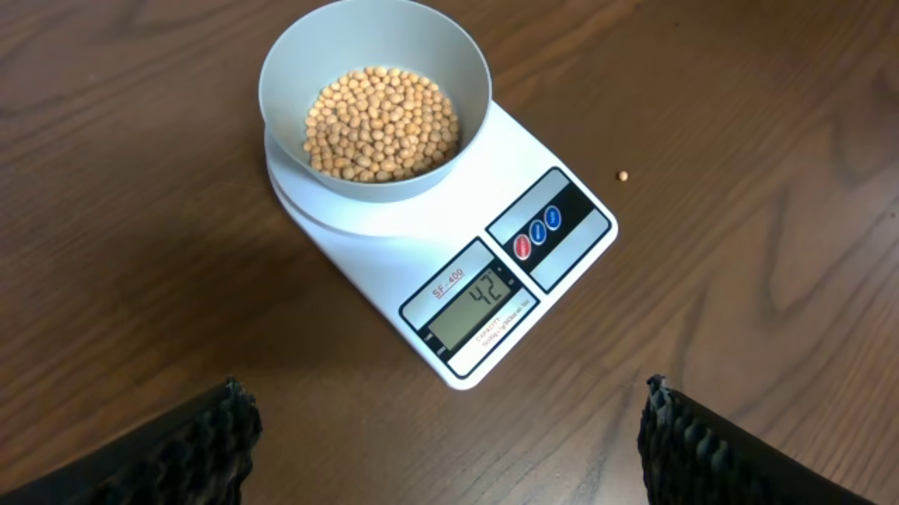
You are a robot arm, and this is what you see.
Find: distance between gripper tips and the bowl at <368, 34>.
25 cm in a straight line.
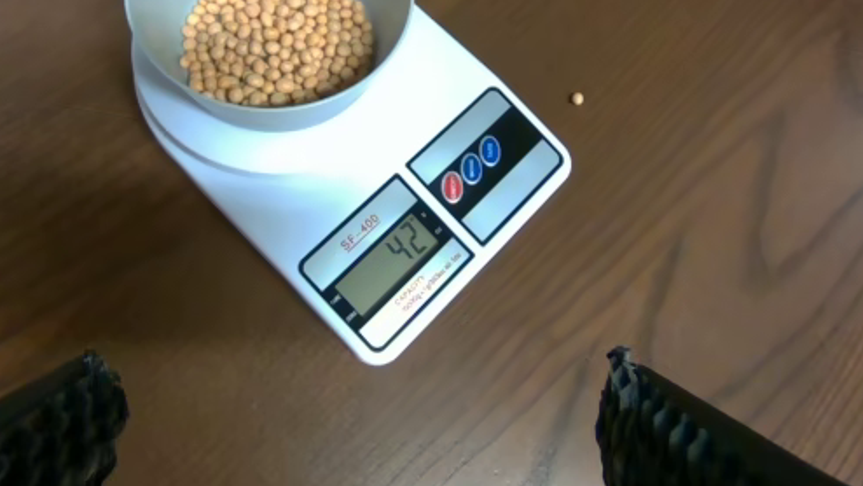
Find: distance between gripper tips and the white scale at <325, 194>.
18 cm in a straight line.
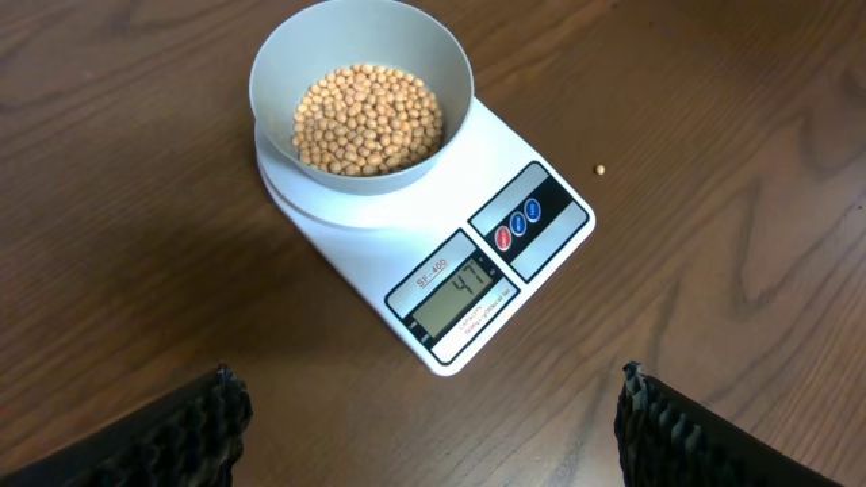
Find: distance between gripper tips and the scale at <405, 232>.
19 cm in a straight line.
